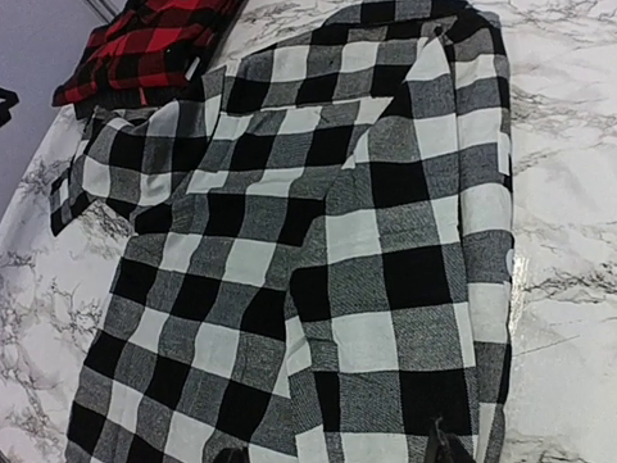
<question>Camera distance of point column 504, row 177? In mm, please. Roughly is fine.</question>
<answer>285</answer>
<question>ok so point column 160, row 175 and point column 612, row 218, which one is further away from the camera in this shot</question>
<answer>point column 160, row 175</answer>
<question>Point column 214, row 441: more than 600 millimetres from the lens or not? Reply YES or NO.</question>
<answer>NO</answer>
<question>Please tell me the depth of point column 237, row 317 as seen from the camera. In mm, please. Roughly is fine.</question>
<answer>330</answer>
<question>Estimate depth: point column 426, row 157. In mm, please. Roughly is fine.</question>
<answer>315</answer>
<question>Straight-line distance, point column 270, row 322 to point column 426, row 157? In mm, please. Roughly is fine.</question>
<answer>168</answer>
